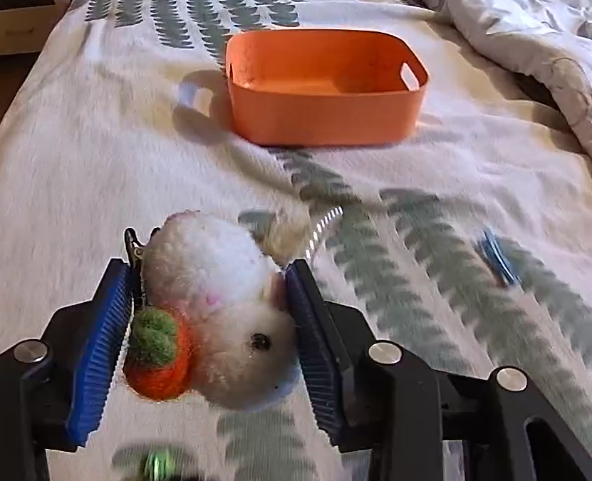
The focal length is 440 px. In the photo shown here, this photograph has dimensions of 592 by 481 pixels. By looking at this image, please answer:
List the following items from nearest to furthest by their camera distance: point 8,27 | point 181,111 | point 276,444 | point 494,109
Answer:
point 276,444 → point 181,111 → point 494,109 → point 8,27

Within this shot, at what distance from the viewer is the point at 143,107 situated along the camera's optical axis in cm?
40.9

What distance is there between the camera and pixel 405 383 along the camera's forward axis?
0.074 metres

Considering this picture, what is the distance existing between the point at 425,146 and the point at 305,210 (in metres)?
0.163

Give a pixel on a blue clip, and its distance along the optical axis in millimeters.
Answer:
(496, 257), 335 millimeters

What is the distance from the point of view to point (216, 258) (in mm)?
112

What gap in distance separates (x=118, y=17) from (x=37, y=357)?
66.1 cm

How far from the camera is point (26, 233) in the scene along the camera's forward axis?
0.962ft

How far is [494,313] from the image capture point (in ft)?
1.002

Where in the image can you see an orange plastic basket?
[323,88]

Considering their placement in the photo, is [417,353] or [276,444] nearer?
[276,444]

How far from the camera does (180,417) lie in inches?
9.12

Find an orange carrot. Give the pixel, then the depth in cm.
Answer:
[166, 370], 9.3 cm

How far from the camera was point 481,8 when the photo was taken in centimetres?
63.8

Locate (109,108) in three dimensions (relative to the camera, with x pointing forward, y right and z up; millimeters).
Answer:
(408, -190, 133)

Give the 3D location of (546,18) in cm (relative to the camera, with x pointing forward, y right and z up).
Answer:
(75.1, 56.8, 42.6)

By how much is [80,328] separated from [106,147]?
327 mm

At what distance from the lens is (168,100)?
1.386 ft

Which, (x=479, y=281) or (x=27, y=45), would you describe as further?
(x=27, y=45)
